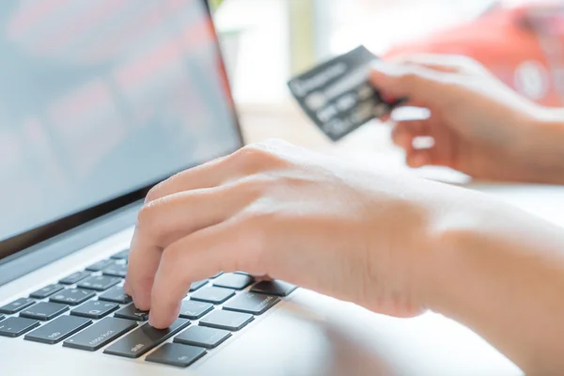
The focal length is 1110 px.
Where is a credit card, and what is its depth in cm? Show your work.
Position in the image: (340, 94)
Opposite edges: (294, 97), (400, 101)
Size in pixels = sqrt((400 - 294)^2 + (101 - 97)^2) = 106 px
True size ≈ 7.1 cm
Distance from the camera = focal length * true size / size in pixels = 1110 * 7.1 / 106 = 74.3 cm
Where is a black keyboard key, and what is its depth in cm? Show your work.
Position in the image: (145, 339)
Opposite edges: (104, 352), (189, 322)
Size in pixels = sqrt((189 - 104)^2 + (352 - 322)^2) = 90 px
True size ≈ 4.1 cm
Distance from the camera = focal length * true size / size in pixels = 1110 * 4.1 / 90 = 50.6 cm
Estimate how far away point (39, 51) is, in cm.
62.5
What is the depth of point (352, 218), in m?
0.51
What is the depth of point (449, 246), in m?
0.49
